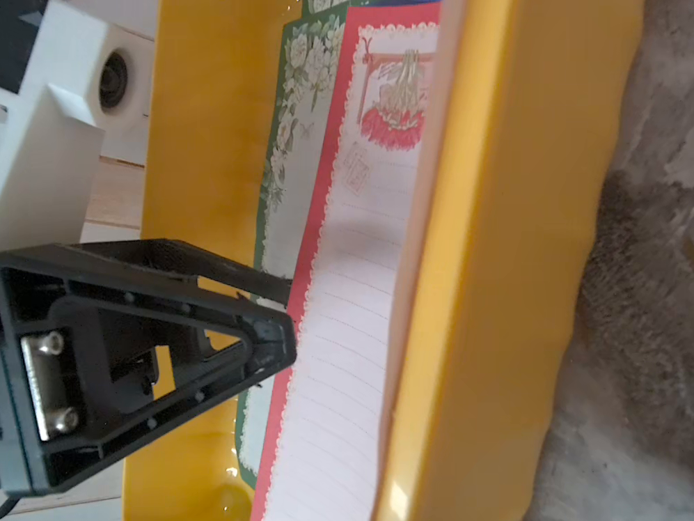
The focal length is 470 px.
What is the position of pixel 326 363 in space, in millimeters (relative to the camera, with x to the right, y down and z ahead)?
(-9, 41, 197)

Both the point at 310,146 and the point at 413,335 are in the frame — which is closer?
the point at 413,335

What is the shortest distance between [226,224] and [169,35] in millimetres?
89

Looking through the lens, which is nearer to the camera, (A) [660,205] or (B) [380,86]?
(A) [660,205]

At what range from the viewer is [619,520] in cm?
10.8

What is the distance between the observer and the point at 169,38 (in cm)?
24.7

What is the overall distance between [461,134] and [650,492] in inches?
3.78

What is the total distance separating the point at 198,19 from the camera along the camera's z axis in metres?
0.251

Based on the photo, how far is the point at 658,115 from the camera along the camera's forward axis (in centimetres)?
11.3

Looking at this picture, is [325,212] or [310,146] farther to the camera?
[310,146]

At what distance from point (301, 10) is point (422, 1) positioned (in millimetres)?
96

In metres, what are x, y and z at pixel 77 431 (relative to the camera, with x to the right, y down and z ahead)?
(-0.076, 0.046, 0.135)

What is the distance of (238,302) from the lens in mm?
144

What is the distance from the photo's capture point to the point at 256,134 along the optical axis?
10.83 inches

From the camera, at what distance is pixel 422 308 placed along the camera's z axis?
0.234 feet

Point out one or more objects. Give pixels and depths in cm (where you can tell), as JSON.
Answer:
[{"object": "red-bordered sheet", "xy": [343, 375], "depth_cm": 18.9}, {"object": "box wall", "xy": [500, 266]}]

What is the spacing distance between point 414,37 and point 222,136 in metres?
0.128

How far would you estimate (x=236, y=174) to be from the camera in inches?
10.78
